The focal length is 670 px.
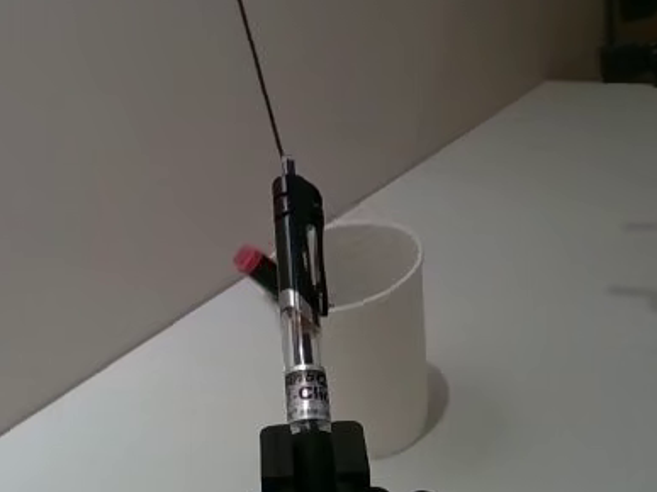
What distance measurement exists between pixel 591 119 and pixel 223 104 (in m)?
0.423

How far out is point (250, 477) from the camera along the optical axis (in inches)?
15.30

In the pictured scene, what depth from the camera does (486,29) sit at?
0.744 meters

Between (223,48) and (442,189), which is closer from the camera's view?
(223,48)

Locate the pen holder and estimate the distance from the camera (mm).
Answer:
(372, 355), 338 mm

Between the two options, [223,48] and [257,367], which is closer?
[257,367]

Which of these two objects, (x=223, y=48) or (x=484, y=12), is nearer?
(x=223, y=48)

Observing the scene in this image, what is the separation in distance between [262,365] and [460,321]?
14.2 centimetres

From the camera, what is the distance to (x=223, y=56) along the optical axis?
0.531 meters

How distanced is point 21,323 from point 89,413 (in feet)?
0.266

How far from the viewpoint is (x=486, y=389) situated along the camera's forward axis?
1.364 feet

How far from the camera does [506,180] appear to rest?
0.648 meters

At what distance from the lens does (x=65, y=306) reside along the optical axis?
48.9 centimetres

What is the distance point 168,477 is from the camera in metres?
0.399

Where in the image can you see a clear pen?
(303, 302)

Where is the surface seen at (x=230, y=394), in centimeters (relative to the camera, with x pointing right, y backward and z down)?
(-6.7, -45.6, 10.1)

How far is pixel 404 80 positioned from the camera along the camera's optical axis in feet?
2.233

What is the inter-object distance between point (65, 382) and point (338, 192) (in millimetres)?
305

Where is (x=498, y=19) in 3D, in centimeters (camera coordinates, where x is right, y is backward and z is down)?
(18.9, -75.2, -25.4)
